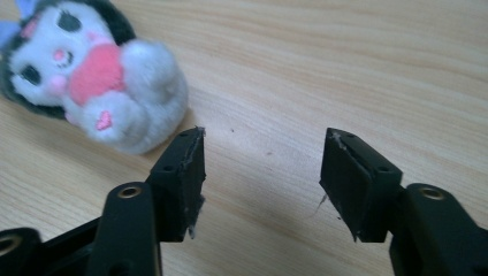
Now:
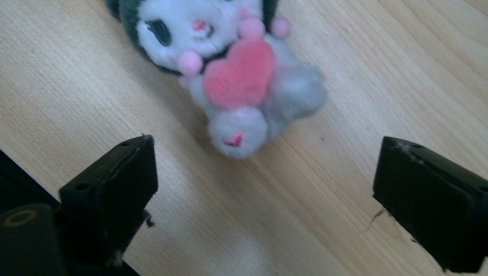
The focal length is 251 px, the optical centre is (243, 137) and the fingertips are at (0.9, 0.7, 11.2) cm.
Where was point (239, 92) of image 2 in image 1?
[92, 77]
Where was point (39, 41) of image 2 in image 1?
out of view
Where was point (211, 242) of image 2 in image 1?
out of view
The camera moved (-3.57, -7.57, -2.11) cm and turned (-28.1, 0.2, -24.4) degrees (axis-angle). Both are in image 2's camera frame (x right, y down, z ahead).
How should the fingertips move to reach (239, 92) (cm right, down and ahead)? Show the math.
In image 1: (92, 77)
Lens distortion: small
With the camera's turn undone = (92, 77) rotated by (28.1, -0.2, 24.4) degrees = (117, -175)
Parallax in y = -175 - 92 = -267 px
Pixels from centre = -175 - 137 = -312 px
Depth = (focal length × move down - pixels from centre × move ahead) / parallax = (251 × (-7.57) - (-312) × (-2.11)) / (-267) = (-1900.07 - 658.32) / (-267) = -2558.39 / (-267) = 9.6 cm
Right of the camera = (x - centre x) × depth / focal length = (239 - 243) × 9.6 / 251 = -0.2 cm
Down from the camera = (y - centre y) × depth / focal length = (92 - 137) × 9.6 / 251 = -1.7 cm
From the fingertips = (right, down, depth) - fingertips = (-0.2, -1.7, 9.6) - (0.9, 0.7, 11.2) = (-1.1, -2.4, -1.6) cm
Between the fingers? no
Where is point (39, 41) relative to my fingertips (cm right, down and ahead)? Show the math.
In image 1: out of view, so can't triangulate
Depth ≈ 13.5 cm
Right of the camera = (x - centre x) × depth / focal length = (39 - 243) × 13.5 / 251 = -11.0 cm
Down from the camera = (y - centre y) × depth / focal length = (41 - 137) × 13.5 / 251 = -5.2 cm
From the fingertips = (right, down, depth) - fingertips = (-11.0, -5.2, 13.5) - (0.9, 0.7, 11.2) = (-11.9, -5.9, 2.3) cm
Between the fingers? no
